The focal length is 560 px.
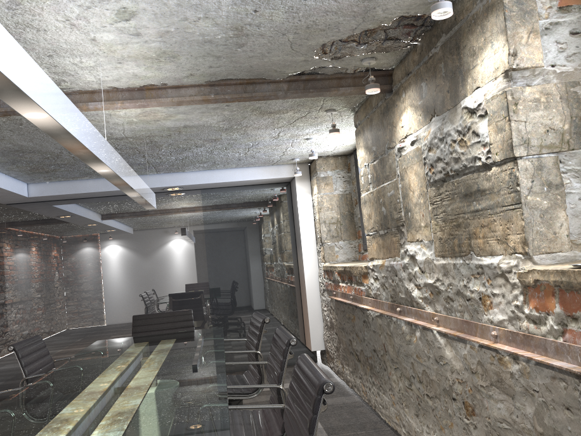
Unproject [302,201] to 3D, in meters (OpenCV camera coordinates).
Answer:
(0.13, -0.17, 5.90)

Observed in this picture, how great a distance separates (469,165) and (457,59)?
442mm

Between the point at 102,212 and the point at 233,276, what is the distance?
1565mm

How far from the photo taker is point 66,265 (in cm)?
593

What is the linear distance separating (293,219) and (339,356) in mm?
1707

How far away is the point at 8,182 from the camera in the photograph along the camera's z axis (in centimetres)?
505

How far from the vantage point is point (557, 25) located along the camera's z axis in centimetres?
198

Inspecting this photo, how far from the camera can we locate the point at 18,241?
589 centimetres

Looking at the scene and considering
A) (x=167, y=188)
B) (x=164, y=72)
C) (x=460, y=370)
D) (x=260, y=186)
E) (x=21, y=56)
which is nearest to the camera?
(x=21, y=56)

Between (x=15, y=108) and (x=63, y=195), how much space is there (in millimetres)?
4470

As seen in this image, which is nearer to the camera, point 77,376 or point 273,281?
point 77,376

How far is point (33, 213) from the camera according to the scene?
5.93m

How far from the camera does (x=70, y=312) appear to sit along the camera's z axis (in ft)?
19.4

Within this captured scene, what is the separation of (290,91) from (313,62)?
0.25m

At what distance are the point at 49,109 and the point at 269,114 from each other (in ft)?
7.78

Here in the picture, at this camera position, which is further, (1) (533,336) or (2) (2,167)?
(2) (2,167)

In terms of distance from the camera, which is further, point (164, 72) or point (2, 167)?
point (2, 167)

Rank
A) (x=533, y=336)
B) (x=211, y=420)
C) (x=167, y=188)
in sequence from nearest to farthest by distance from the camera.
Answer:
(x=211, y=420) < (x=533, y=336) < (x=167, y=188)

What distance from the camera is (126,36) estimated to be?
2328mm

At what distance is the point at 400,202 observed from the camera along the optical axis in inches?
123

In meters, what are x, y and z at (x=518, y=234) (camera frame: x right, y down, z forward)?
(0.79, 0.06, 1.96)

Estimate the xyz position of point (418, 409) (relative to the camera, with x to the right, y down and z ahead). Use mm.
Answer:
(710, 1056, 3113)

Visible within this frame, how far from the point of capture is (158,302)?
6.03m
